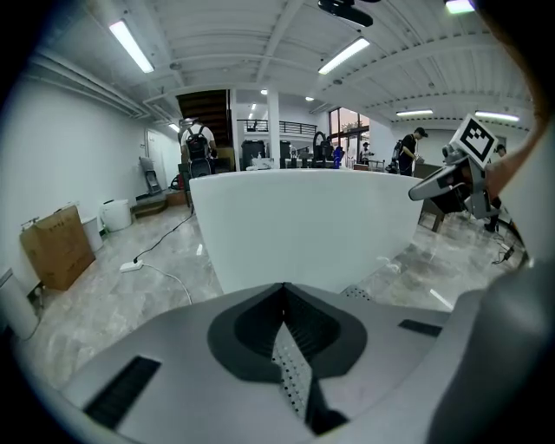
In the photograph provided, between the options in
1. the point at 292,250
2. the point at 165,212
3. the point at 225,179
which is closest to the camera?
the point at 225,179

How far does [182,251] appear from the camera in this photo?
87.5 cm

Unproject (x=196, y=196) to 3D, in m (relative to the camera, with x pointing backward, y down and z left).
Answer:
(-0.242, -0.049, 0.171)

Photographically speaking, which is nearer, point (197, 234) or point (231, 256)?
point (231, 256)

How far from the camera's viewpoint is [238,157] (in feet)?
8.47

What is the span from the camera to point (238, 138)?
100.30 inches

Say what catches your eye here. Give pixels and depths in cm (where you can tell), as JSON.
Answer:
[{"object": "cardboard box", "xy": [56, 244]}, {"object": "power strip", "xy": [132, 267]}, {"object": "bathtub", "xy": [303, 226], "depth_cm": 34.7}]

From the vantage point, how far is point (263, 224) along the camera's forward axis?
0.30m

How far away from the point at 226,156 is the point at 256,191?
8.745ft

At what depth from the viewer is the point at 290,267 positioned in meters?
0.38

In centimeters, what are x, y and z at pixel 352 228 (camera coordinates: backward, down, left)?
(-42.7, 2.9, -25.9)

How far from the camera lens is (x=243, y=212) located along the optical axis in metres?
0.28

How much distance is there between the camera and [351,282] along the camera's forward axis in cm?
55.3

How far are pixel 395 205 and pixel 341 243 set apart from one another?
1.261ft

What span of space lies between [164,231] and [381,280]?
6.423 feet

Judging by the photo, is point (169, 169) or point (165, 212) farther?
point (169, 169)

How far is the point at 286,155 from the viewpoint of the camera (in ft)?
9.28

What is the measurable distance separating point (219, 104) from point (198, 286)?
11.077 feet
